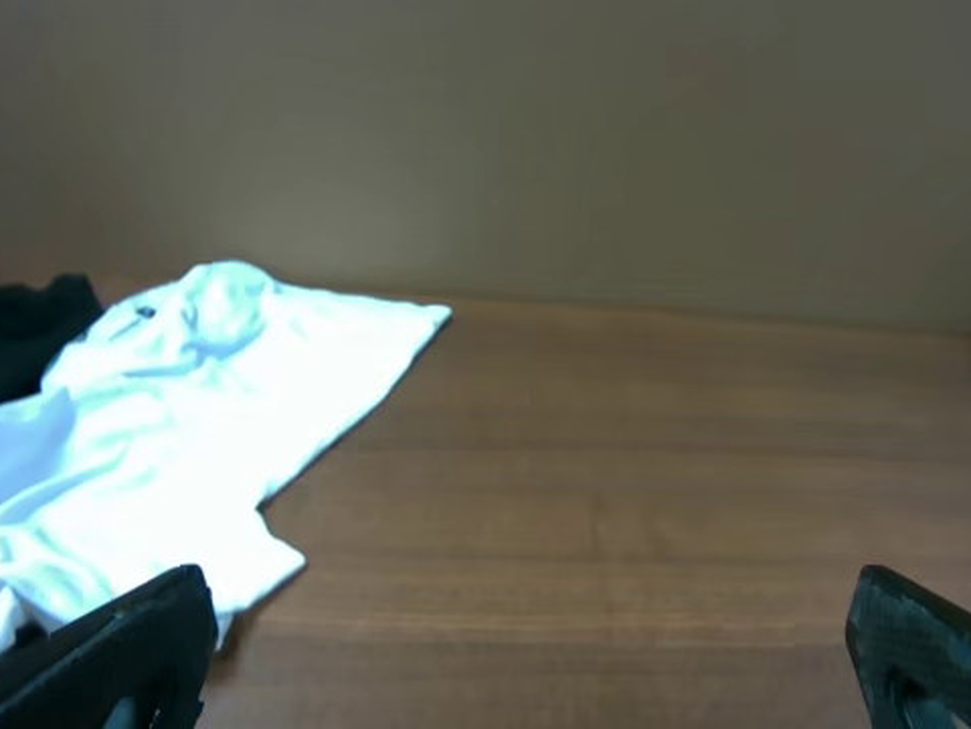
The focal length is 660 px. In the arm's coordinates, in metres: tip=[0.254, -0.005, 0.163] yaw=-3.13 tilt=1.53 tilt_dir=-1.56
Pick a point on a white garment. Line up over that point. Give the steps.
White garment: pixel (79, 487)
Where the gripper would land: below the image
Error right in the image ≈ -0.218 m
Error up in the image ≈ 0.197 m
Image right, in the arm's axes = (cos(yaw), sin(yaw)) = (cos(-3.13), sin(-3.13)) = (-1.000, -0.012)
Image up, in the arm's axes = (-sin(yaw), cos(yaw)) = (0.012, -1.000)
Move = error right × image right + error up × image up = -0.218 × (-1.000, -0.012) + 0.197 × (0.012, -1.000) = (0.220, -0.194) m
New position = tip + move = (0.254, -0.005) + (0.220, -0.194) = (0.474, -0.199) m
Length of the move = √(0.220² + (-0.194)²) = 0.293 m
Lined up to begin with (within 0.02 m)? 0.293 ≥ 0.02, so no
